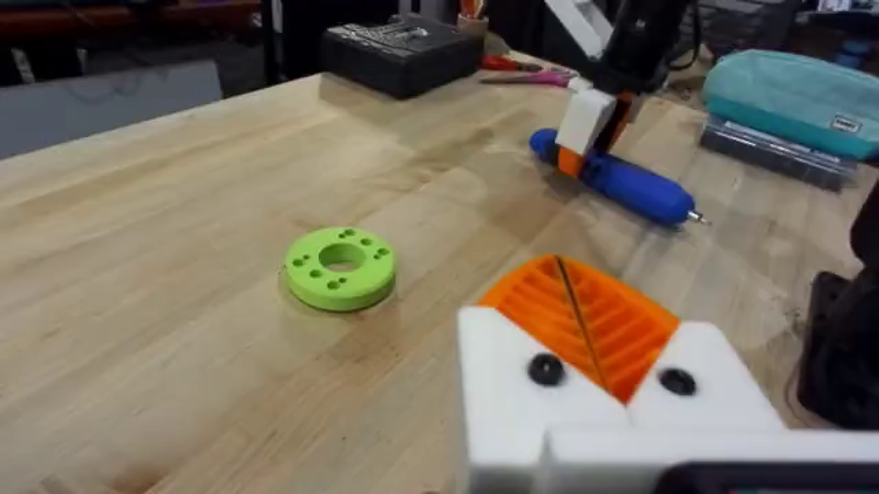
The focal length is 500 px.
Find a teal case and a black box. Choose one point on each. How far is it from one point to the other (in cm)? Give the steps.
Teal case: at (804, 98), depth ≈ 68.3 cm
Black box: at (409, 55), depth ≈ 70.6 cm
Offset in the image plane ≈ 54.4 cm
Depth offset = 70.6 - 68.3 = 2.3 cm
Straight-line distance = √(offset in the image plane² + depth offset²) = √(54.4² + 2.3²) = 54.4 cm
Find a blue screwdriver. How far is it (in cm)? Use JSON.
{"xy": [648, 194], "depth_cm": 52.6}
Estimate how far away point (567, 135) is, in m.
0.54
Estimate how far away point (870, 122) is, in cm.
65.2
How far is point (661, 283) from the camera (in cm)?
46.4
